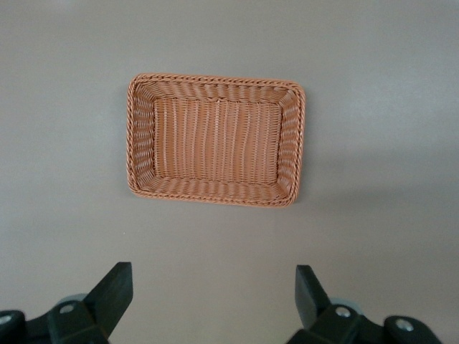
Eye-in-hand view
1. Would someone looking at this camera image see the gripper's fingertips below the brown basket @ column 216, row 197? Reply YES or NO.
YES
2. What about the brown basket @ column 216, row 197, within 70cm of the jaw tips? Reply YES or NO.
YES
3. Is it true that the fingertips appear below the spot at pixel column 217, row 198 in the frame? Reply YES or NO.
YES
